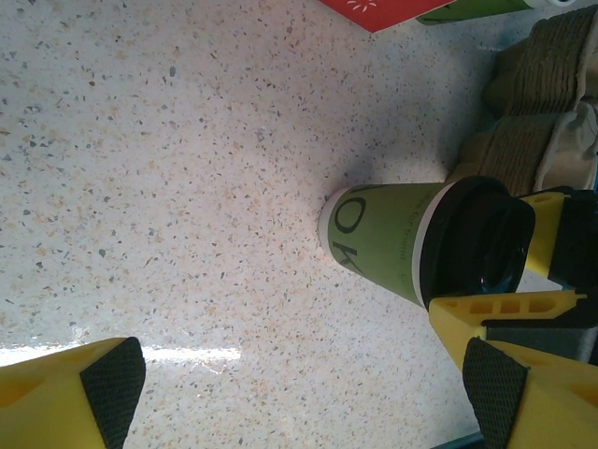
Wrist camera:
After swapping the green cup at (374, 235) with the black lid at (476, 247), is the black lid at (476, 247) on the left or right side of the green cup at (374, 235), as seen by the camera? left
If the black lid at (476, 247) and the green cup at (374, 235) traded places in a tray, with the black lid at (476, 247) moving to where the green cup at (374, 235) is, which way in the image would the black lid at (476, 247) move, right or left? left
